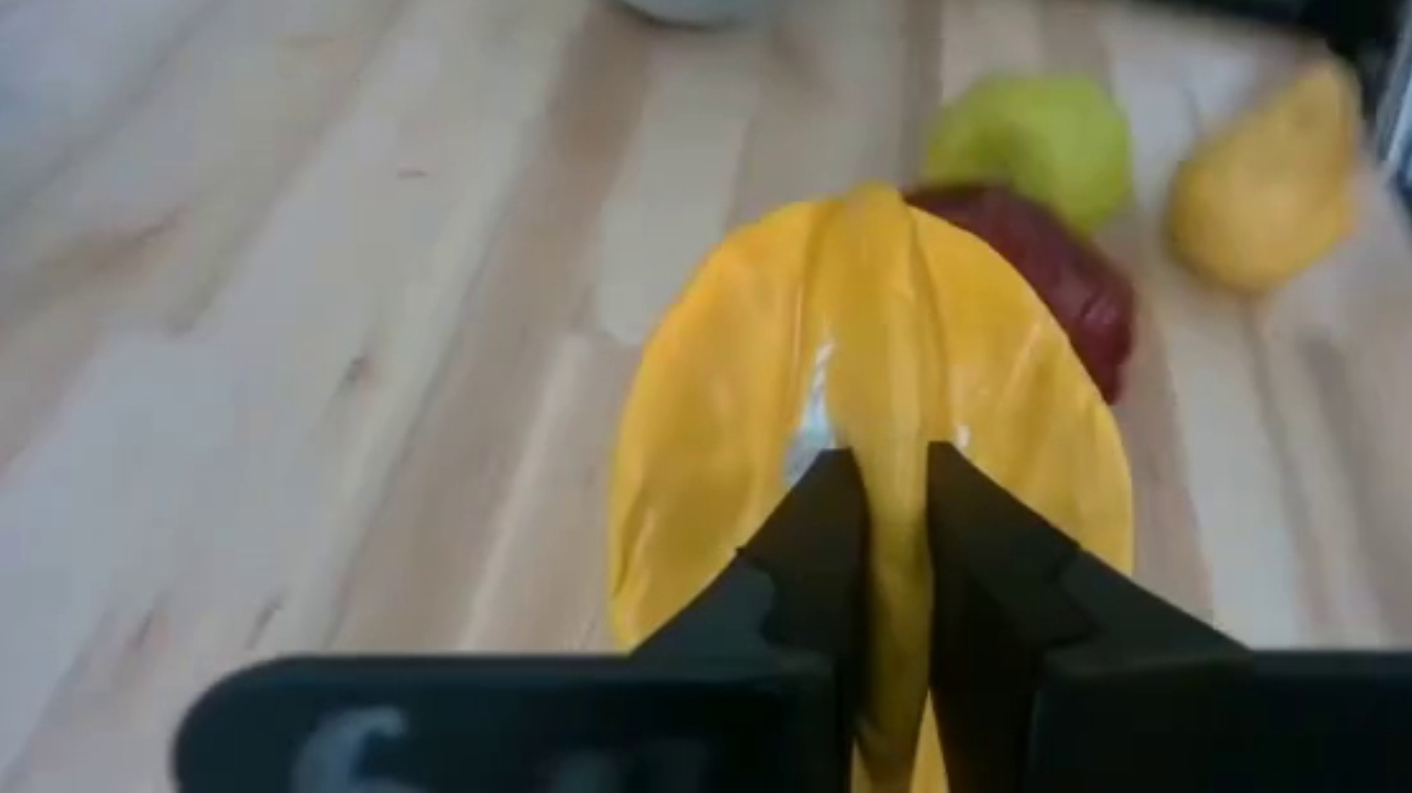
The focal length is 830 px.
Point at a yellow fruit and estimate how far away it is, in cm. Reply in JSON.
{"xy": [1260, 202], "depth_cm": 31.0}
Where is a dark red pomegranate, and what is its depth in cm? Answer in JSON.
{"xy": [1087, 291], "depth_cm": 24.4}
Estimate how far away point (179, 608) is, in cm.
21.0
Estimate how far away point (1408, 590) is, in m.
0.277
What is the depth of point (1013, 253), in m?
0.242
